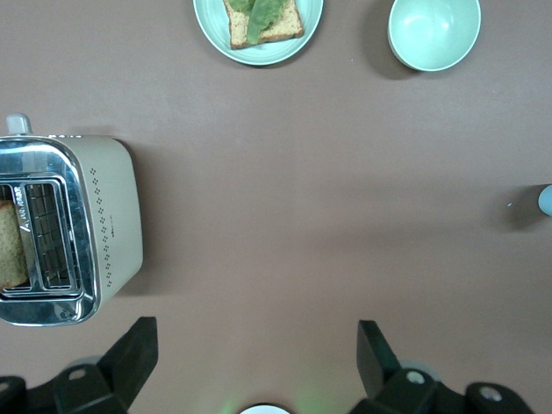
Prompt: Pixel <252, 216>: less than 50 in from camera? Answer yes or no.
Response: yes

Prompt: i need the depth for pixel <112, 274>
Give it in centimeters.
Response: 49 cm

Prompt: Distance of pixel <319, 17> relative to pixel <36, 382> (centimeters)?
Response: 86 cm

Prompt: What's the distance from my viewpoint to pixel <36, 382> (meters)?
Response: 0.67 m

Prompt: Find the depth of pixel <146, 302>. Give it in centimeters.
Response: 64 cm

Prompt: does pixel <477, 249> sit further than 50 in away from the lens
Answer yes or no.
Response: no

